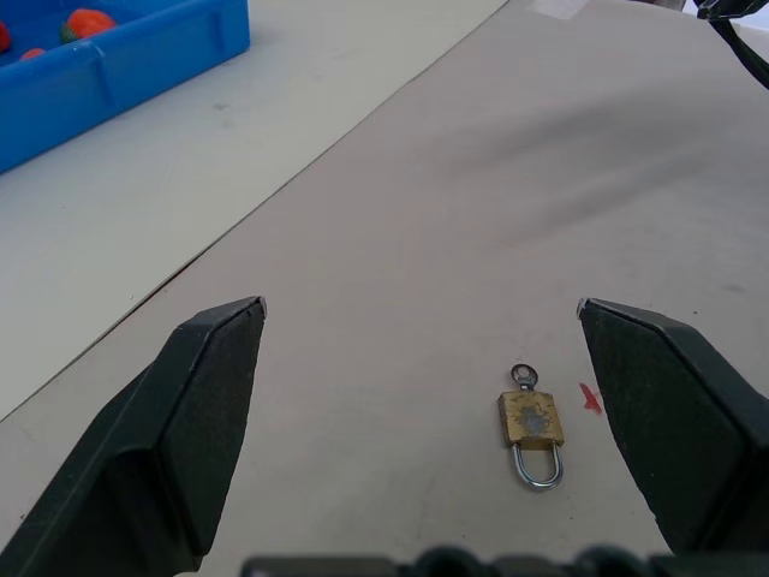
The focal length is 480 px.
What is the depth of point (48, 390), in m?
0.205
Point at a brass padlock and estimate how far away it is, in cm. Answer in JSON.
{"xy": [526, 409], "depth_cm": 19.5}
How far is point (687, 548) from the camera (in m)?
0.069
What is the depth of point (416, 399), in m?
0.202
